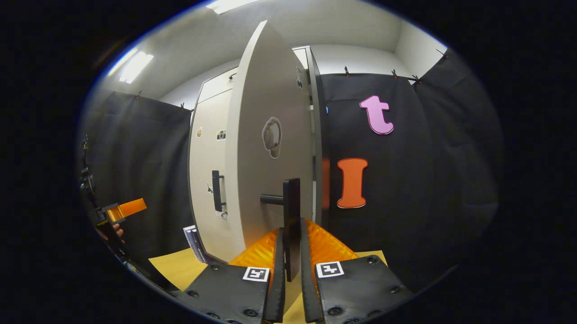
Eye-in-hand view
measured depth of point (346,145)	29.9 inches
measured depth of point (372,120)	28.0 inches
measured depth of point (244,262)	3.0 inches
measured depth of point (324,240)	4.1 inches
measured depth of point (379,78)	27.0 inches
